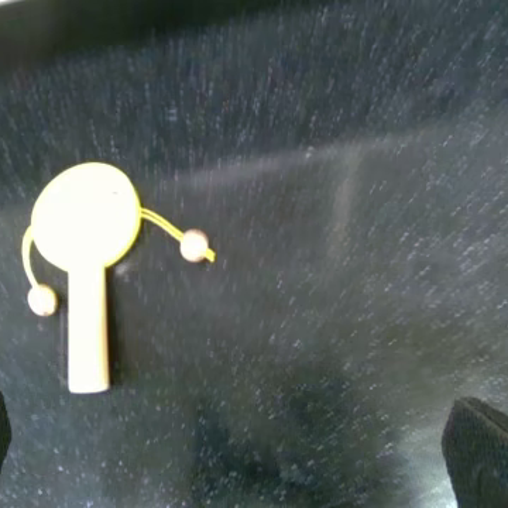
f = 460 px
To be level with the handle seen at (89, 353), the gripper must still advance 7 cm.
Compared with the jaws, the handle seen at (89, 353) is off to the left.
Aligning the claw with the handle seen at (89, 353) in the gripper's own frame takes 5 cm to the left and 4 cm down.
